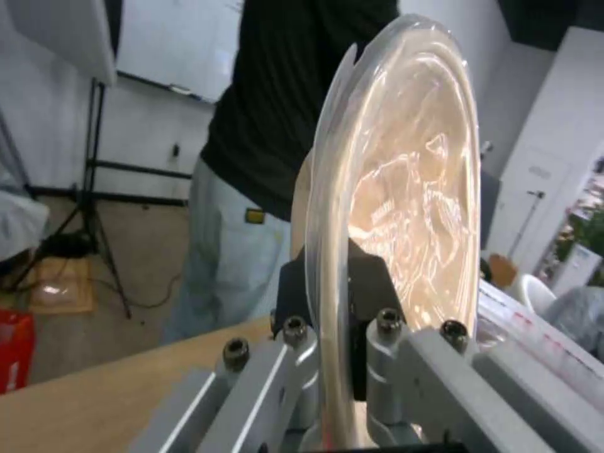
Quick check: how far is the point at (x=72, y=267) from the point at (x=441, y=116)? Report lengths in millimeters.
1908 mm

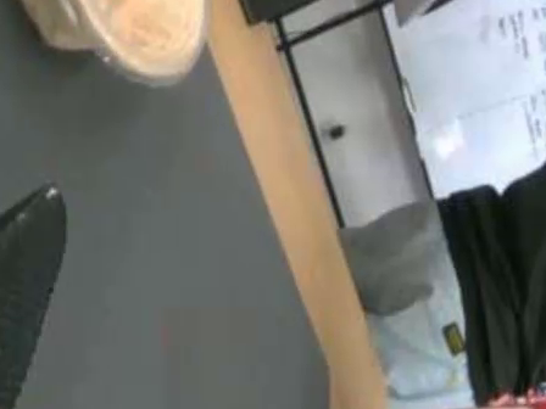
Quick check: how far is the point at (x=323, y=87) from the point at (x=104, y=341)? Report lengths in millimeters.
2996 mm

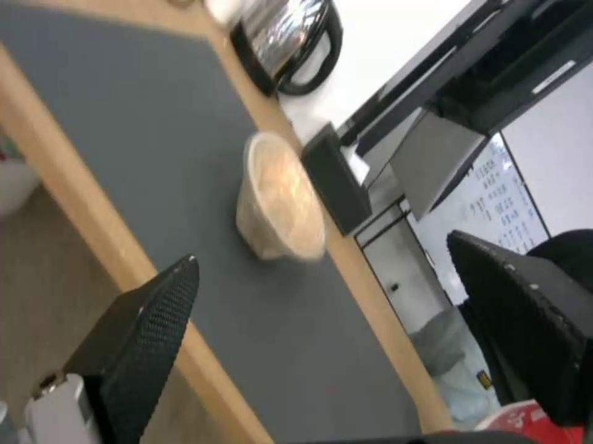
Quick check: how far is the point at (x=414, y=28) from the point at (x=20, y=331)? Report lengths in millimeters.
1110 mm

